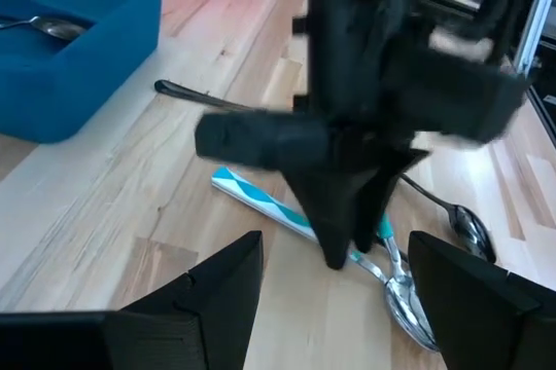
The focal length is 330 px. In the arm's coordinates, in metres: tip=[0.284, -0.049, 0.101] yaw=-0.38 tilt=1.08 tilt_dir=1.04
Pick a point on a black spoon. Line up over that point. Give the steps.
Black spoon: pixel (468, 226)
Spot straight below the gripper: (272, 342)
Gap right in the picture ≈ 0.150 m
Gap up in the picture ≈ 0.094 m
Picture right, in the arm's axes = (cos(yaw), sin(yaw)) = (cos(-0.38), sin(-0.38)) = (0.929, -0.371)
Picture up, in the arm's axes = (-sin(yaw), cos(yaw)) = (0.371, 0.929)
Move = gap right · picture right + gap up · picture up = 0.150 · (0.929, -0.371) + 0.094 · (0.371, 0.929) = (0.174, 0.032) m
New position = tip + move = (0.284, -0.049) + (0.174, 0.032) = (0.458, -0.017) m
Length of the move = √(0.174² + 0.032²) = 0.177 m
Lined up before moving (within 0.02 m)? 0.177 ≥ 0.02, so no
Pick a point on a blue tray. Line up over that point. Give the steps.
Blue tray: pixel (47, 80)
Spot straight below the gripper: (272, 342)
Gap right in the picture ≈ -0.154 m
Gap up in the picture ≈ 0.118 m
Picture right, in the arm's axes = (cos(yaw), sin(yaw)) = (cos(-0.38), sin(-0.38)) = (0.929, -0.371)
Picture up, in the arm's axes = (-sin(yaw), cos(yaw)) = (0.371, 0.929)
Move = gap right · picture right + gap up · picture up = -0.154 · (0.929, -0.371) + 0.118 · (0.371, 0.929) = (-0.099, 0.167) m
New position = tip + move = (0.284, -0.049) + (-0.099, 0.167) = (0.185, 0.118) m
Length of the move = √((-0.099)² + 0.167²) = 0.194 m
Lined up before moving (within 0.02 m)? 0.194 ≥ 0.02, so no
